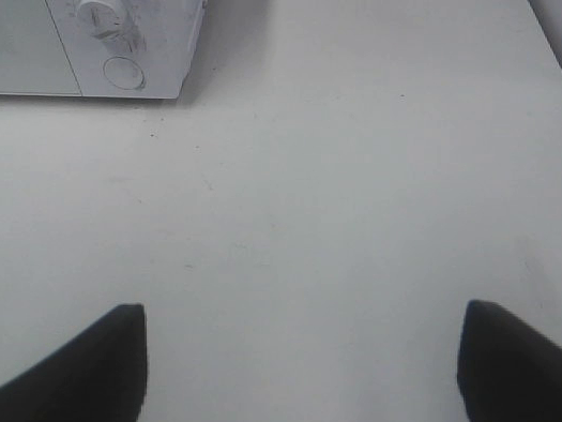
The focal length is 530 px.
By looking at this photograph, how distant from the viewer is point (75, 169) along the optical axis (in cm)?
48.8

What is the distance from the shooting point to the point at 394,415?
0.340m

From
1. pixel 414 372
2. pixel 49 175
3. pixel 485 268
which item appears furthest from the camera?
pixel 49 175

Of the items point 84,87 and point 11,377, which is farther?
point 84,87

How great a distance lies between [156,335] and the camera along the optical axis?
382 mm

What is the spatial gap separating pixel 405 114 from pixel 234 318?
0.274 meters

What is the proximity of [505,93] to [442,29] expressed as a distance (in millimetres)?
129

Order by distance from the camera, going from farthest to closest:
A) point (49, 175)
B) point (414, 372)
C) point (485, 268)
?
point (49, 175)
point (485, 268)
point (414, 372)

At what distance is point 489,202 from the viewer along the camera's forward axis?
0.450m

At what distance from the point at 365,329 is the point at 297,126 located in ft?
0.729

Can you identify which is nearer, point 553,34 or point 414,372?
point 414,372

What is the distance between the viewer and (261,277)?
1.342 ft

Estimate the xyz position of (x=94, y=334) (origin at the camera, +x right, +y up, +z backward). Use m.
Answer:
(-0.034, -0.023, -0.101)

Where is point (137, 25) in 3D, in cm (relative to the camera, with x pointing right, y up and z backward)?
(-12.2, 15.9, -46.2)

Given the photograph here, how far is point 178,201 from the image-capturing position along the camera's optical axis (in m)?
0.461

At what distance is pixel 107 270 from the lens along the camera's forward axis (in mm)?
418

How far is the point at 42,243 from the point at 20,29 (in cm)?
19.0

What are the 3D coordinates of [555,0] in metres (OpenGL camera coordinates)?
(0.334, 0.257, -0.640)

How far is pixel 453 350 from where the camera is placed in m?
0.366

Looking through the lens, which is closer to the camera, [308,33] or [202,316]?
[202,316]

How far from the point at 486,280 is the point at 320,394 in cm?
15.5

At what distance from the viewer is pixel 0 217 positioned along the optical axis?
1.488 ft

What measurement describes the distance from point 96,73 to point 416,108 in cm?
31.0
